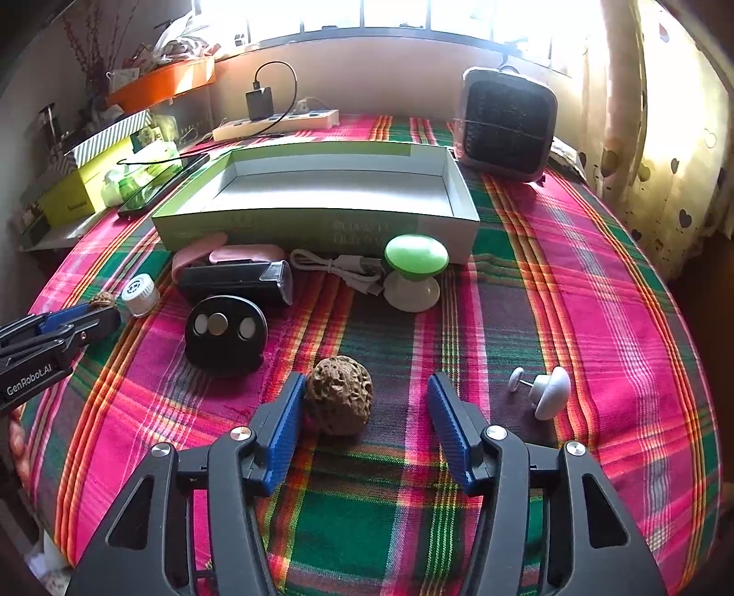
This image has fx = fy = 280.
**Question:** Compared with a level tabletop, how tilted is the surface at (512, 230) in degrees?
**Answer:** approx. 0 deg

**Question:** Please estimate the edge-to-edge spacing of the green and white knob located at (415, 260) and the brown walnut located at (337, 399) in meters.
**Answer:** approx. 0.051 metres

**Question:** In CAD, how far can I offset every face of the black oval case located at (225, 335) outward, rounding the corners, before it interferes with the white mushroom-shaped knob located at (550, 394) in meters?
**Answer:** approx. 0.116 metres

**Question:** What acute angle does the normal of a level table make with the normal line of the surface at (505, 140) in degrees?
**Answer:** approx. 86 deg

